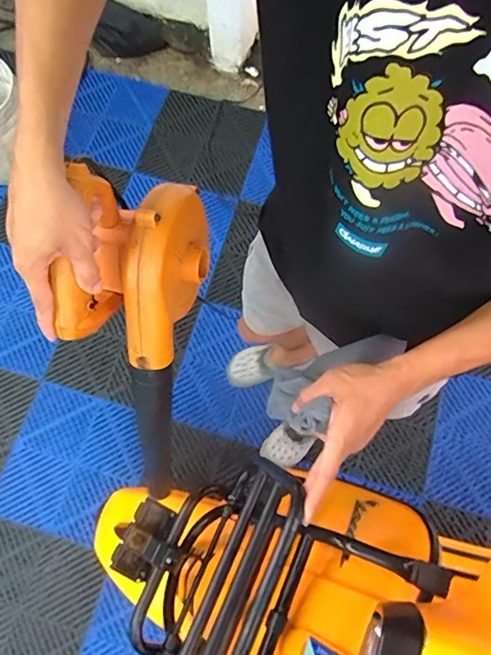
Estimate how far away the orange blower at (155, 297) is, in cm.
52.3
